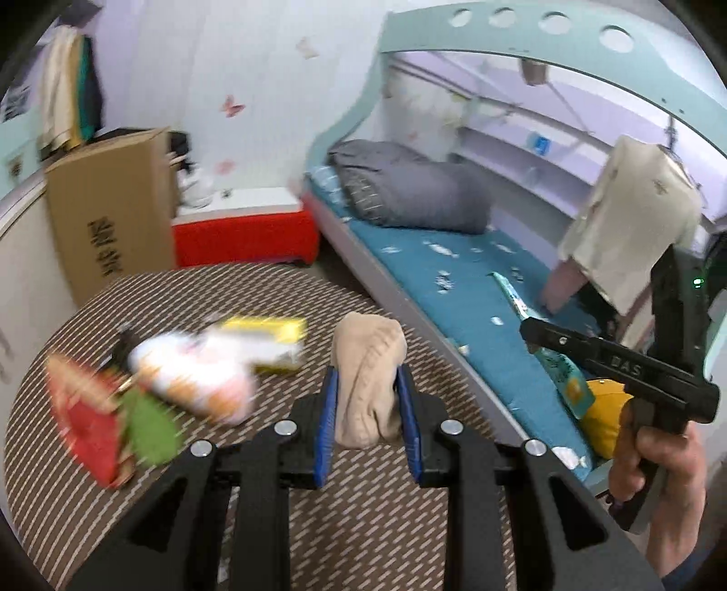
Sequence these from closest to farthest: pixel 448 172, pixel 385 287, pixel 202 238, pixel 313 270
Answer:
pixel 385 287 < pixel 202 238 < pixel 448 172 < pixel 313 270

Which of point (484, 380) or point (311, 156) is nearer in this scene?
point (484, 380)

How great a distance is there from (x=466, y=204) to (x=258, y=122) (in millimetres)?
1238

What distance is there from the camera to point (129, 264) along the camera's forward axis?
72.6cm

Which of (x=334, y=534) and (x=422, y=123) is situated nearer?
(x=334, y=534)

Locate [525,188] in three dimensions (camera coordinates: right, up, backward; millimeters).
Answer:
(1022, 735, -1459)

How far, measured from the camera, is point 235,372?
0.695ft

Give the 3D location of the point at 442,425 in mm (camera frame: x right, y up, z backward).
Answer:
(23, -36, -75)

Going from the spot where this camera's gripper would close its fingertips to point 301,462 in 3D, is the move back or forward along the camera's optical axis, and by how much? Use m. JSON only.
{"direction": "back", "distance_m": 0.067}

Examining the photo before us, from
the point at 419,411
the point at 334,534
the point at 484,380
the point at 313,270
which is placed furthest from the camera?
the point at 313,270

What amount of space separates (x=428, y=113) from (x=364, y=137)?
1.760 ft

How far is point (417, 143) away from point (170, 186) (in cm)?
162.5

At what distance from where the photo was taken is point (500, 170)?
1.605 metres

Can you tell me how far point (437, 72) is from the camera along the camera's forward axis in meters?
1.357

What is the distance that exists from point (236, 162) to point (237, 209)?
0.358 m

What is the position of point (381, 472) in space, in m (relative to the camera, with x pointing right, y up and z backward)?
(0.014, -0.144, -0.208)

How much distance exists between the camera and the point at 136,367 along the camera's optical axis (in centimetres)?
17.4

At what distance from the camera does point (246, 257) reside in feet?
4.458

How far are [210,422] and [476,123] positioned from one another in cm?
232.2

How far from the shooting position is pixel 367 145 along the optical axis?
1.466 meters

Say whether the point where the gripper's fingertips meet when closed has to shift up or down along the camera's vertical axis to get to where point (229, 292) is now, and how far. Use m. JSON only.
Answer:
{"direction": "up", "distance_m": 0.049}

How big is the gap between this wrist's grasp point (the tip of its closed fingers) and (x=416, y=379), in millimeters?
179

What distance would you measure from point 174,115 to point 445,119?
1.801 m

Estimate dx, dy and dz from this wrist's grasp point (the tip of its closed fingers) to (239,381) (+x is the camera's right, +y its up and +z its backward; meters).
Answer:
(-0.103, -0.029, -0.078)

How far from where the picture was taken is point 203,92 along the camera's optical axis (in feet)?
3.070

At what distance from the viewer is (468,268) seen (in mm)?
1181

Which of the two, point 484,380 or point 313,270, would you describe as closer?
point 484,380
